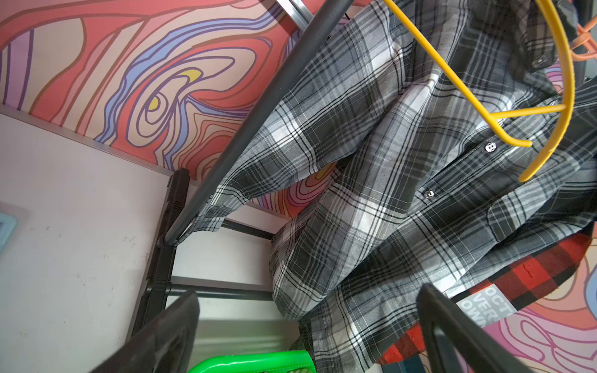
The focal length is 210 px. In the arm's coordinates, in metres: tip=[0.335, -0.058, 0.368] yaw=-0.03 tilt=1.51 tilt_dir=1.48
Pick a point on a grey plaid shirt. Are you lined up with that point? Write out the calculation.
Grey plaid shirt: pixel (371, 194)
Where the gripper would land, going straight down: below the image
Offset right in the image ≈ 0.129 m
Offset up in the image ≈ 0.195 m
Image right, in the arm's axes = (cos(yaw), sin(yaw)) = (cos(-0.03), sin(-0.03)) = (1.000, -0.030)
Image up, in the arm's axes = (-sin(yaw), cos(yaw)) = (0.030, 1.000)
Move = offset right × image right + offset up × image up = 0.129 × (1.000, -0.030) + 0.195 × (0.030, 1.000) = (0.135, 0.191) m
New position = tip + move = (0.335, -0.058) + (0.135, 0.191) = (0.470, 0.133) m
Distance to move = √(0.135² + 0.191²) = 0.234 m
Lined up (within 0.02 m)? 0.234 ≥ 0.02, so no
